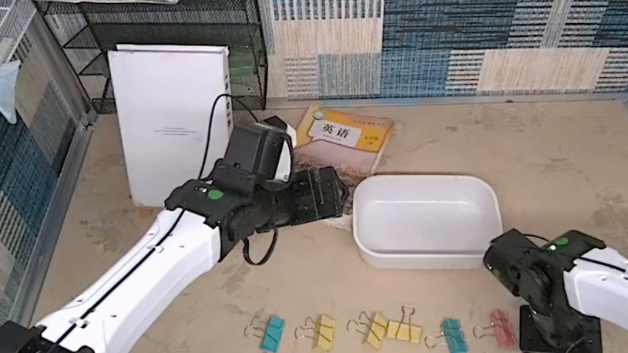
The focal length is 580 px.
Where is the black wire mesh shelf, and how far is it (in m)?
(219, 9), 1.100 m
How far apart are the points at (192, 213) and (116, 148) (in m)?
0.429
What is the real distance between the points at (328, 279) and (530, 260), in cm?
41.1
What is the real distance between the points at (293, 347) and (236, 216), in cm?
37.9
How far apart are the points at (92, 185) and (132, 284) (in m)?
0.680
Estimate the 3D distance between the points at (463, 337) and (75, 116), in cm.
90.5
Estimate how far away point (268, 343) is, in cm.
89.4
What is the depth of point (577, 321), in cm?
72.0
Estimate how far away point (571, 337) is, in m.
0.731
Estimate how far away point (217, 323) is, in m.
0.934
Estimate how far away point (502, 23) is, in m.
1.138
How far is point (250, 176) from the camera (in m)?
0.647
